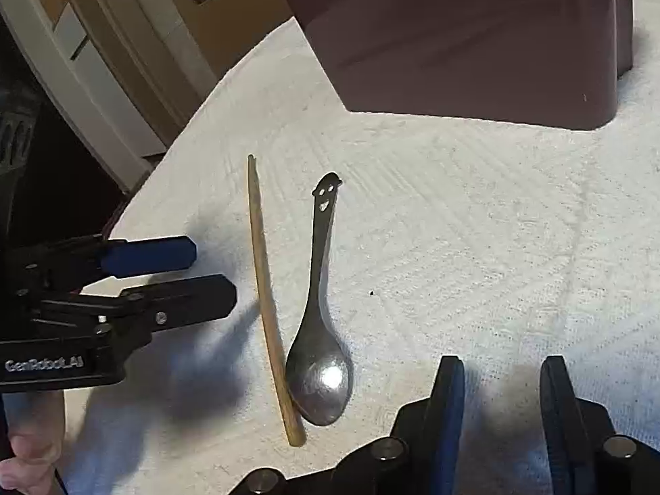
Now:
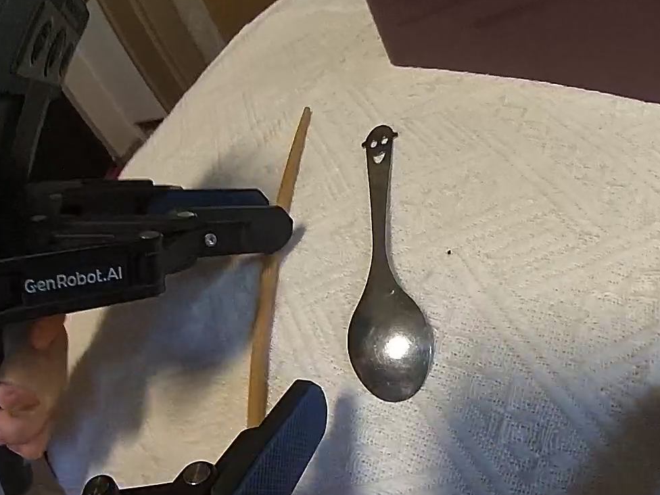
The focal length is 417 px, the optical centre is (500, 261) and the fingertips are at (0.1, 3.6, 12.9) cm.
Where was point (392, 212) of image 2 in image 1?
[331, 257]
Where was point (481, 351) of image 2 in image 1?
[389, 384]
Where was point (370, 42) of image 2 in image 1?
[332, 87]
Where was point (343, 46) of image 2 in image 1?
[308, 92]
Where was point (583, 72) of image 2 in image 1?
[510, 106]
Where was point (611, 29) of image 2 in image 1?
[526, 63]
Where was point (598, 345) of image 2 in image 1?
[490, 380]
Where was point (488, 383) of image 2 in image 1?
[393, 411]
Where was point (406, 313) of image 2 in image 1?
[330, 350]
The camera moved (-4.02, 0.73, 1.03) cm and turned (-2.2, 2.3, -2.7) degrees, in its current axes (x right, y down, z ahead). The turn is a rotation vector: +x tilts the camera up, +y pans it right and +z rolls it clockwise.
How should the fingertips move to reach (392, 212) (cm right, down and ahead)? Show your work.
In image 1: (331, 257)
Lens distortion: too large to triangulate
Depth by eye ~ 16.6 cm
Right of the camera = (x - centre x) * depth / focal length = (392 - 500) * 16.6 / 417 = -4.3 cm
Down from the camera = (y - centre y) * depth / focal length = (212 - 261) * 16.6 / 417 = -2.0 cm
From the fingertips = (right, down, depth) - fingertips = (-4.3, -2.0, 16.6) - (0.1, 3.6, 12.9) = (-4.4, -5.6, 3.7) cm
Between the fingers? no
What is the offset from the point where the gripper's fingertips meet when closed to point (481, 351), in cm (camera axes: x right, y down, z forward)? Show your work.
In image 1: (389, 384)
Lens distortion: small
With the camera's turn undone = (389, 384) rotated by (2.2, -2.3, 2.7) degrees = (367, 362)
Parallax in x = 367 - 481 = -114 px
Pixels from centre = 367 - 500 = -133 px
Depth = (focal length * move right - pixels from centre * move ahead) / parallax = (417 * (-4.02) - (-133) * 1.03) / (-114) = (-1676.34 - (-136.99)) / (-114) = -1539.35 / (-114) = 13.5 cm
Right of the camera = (x - centre x) * depth / focal length = (481 - 500) * 13.5 / 417 = -0.6 cm
Down from the camera = (y - centre y) * depth / focal length = (351 - 261) * 13.5 / 417 = 2.9 cm
From the fingertips = (right, down, depth) - fingertips = (-0.6, 2.9, 13.5) - (0.1, 3.6, 12.9) = (-0.7, -0.7, 0.6) cm
Between the fingers? maybe
